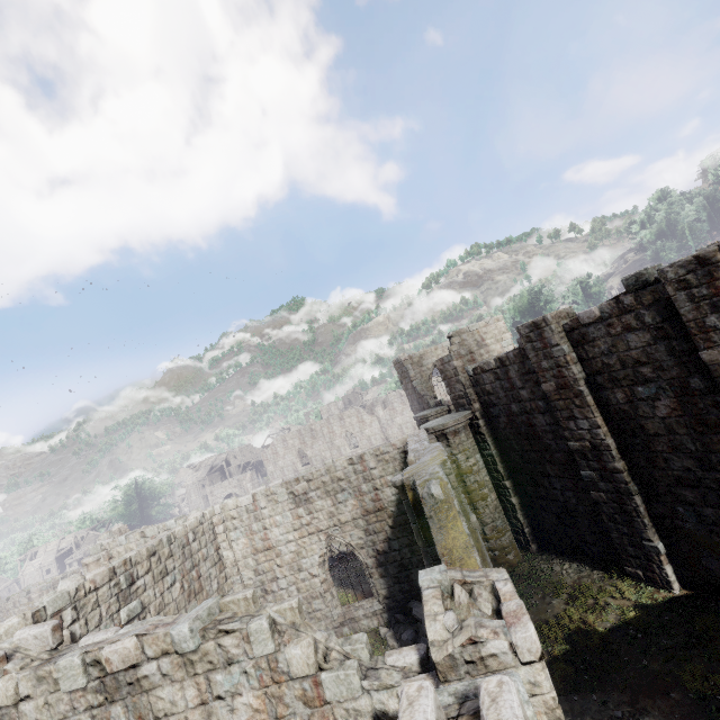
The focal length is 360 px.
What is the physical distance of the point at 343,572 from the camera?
2050 centimetres

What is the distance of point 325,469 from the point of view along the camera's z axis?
14891mm

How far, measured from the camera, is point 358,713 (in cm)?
494

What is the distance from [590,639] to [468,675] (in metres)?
8.06

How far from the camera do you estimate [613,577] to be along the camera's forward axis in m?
11.4

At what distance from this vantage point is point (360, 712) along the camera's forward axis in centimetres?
494

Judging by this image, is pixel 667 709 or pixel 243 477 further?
pixel 243 477

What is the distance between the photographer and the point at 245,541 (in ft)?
49.8

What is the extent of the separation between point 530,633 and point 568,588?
9.85 meters

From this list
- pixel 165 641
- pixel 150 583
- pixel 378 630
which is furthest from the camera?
pixel 378 630

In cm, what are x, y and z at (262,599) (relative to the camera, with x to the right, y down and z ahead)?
(-403, 991, 1492)

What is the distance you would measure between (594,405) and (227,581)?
49.5 ft

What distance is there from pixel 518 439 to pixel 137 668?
1282 cm

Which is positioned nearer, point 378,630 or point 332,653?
point 332,653

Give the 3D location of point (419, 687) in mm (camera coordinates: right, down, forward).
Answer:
(400, 2222, 2439)

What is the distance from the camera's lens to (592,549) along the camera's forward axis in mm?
12352

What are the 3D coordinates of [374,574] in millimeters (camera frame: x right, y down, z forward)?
(563, 8586, 14422)

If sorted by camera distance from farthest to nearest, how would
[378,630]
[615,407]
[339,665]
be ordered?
1. [378,630]
2. [615,407]
3. [339,665]

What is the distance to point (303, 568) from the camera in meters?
14.8

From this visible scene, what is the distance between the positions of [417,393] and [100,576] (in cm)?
1924

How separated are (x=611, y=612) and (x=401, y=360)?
17.9 metres

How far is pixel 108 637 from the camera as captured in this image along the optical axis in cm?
604
